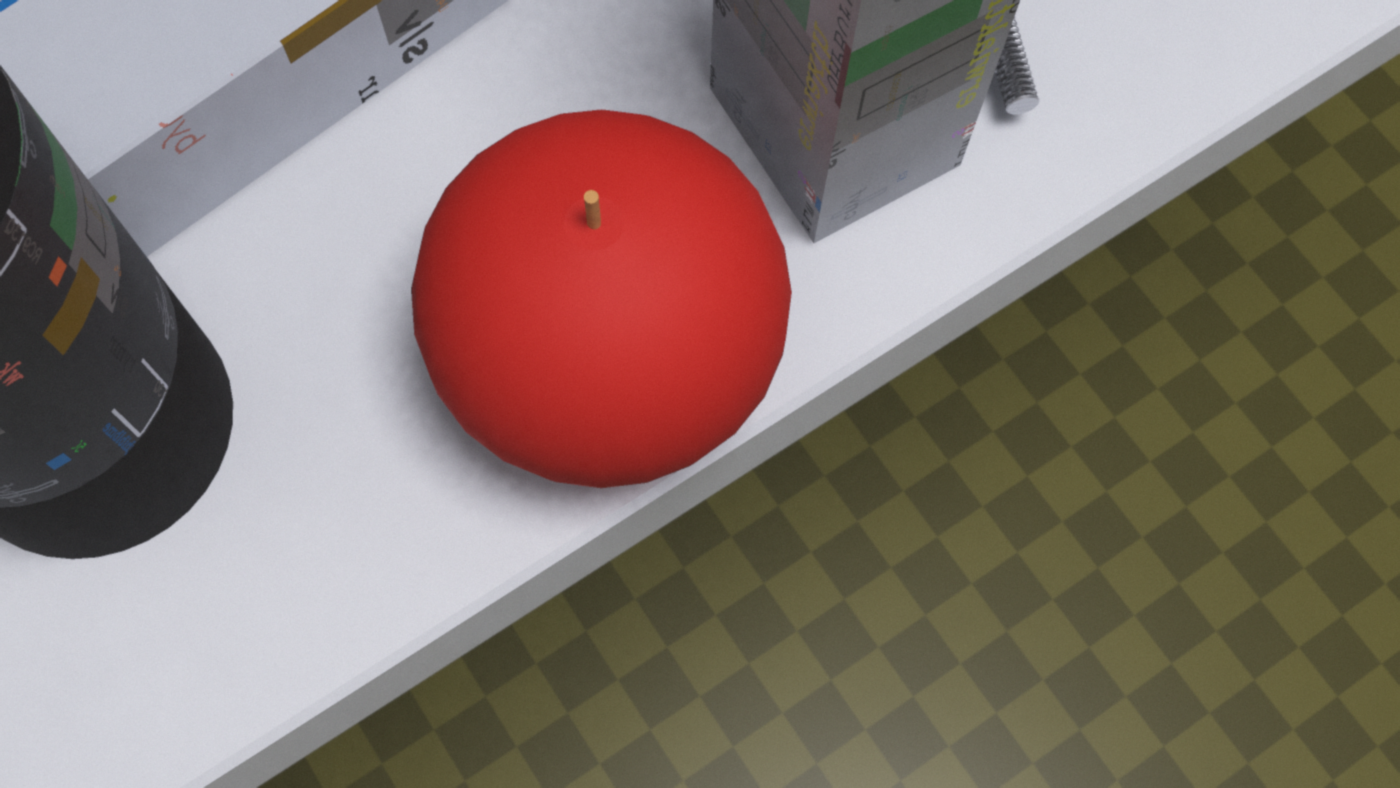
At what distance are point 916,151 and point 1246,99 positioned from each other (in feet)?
0.292

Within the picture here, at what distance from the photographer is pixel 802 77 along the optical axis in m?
0.303

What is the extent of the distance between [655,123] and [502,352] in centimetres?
5.5

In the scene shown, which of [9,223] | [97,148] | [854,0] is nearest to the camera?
[9,223]

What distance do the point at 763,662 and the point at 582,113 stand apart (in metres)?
0.670

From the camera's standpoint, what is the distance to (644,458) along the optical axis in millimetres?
288

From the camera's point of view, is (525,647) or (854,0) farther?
(525,647)

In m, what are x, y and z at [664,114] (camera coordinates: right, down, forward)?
(-0.008, -0.065, 0.360)

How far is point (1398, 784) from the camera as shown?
90.8 centimetres

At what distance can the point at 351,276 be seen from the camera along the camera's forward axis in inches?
13.58

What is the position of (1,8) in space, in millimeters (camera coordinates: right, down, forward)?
(-146, -80, 323)

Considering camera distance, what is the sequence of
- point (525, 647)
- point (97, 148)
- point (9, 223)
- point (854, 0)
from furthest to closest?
point (525, 647), point (97, 148), point (854, 0), point (9, 223)

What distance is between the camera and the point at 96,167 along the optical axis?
1.019 ft

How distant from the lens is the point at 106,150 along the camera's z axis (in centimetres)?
31.2

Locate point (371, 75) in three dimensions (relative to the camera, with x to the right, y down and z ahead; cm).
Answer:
(-7.5, -7.3, 35.3)

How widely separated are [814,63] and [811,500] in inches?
26.88

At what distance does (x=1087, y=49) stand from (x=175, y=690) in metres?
0.250

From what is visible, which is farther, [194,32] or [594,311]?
[194,32]

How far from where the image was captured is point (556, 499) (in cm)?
32.8

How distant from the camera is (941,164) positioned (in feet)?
1.143

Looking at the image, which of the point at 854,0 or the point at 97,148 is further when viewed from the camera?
the point at 97,148

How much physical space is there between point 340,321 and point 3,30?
0.090 metres

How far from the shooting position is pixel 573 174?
0.279m
